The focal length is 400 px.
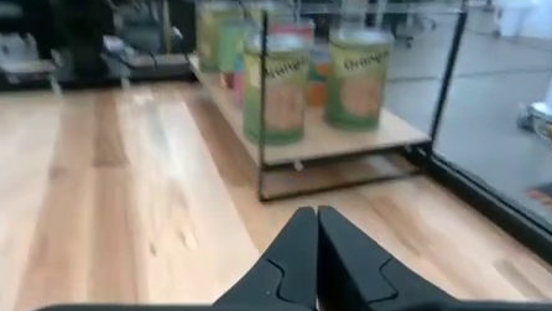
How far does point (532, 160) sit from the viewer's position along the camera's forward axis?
2414mm

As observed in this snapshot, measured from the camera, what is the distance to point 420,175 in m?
0.459

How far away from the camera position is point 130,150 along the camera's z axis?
1.607 ft

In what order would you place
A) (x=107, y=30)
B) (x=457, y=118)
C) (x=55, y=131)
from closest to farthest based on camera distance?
1. (x=55, y=131)
2. (x=107, y=30)
3. (x=457, y=118)

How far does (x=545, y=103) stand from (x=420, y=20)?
7.512ft

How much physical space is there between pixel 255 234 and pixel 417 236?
146mm

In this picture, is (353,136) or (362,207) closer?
(362,207)

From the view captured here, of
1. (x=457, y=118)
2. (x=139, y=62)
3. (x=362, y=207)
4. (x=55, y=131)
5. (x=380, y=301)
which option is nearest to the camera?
(x=380, y=301)

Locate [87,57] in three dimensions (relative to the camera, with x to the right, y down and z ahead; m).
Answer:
(-0.313, -0.162, 0.662)

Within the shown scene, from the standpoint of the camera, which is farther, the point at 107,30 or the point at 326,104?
the point at 107,30

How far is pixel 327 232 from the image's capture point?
0.087 meters

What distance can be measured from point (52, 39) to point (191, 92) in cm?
55.9

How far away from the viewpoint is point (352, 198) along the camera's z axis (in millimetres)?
413

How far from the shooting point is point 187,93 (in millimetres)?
677

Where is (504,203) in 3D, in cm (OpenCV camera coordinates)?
(21.9, 4.6, 38.5)

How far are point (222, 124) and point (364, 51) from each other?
9.29 inches

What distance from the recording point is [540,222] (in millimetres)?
358

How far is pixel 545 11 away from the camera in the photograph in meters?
4.826

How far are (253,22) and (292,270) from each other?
1.759 ft

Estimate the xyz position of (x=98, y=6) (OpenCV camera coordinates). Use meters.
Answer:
(-0.278, -0.232, 0.624)

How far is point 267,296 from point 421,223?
1.143 feet

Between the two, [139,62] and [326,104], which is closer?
[326,104]

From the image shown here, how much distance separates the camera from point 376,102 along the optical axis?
0.450 meters
